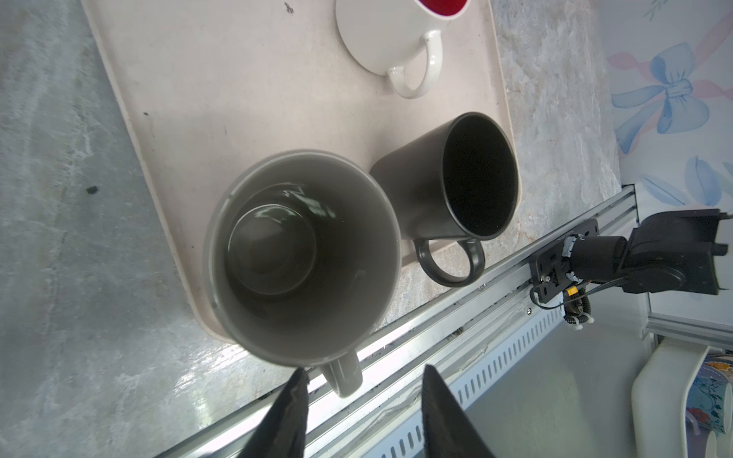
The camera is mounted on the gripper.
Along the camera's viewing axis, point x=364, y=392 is 24.5 centimeters out.
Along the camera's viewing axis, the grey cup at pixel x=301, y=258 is 20.2 centimeters out.
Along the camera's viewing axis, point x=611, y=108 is 50.1 centimeters out.
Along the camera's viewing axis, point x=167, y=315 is 17.4 centimeters out.
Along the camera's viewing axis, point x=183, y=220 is 17.6 centimeters out.
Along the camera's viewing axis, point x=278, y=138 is 20.6 centimeters out.
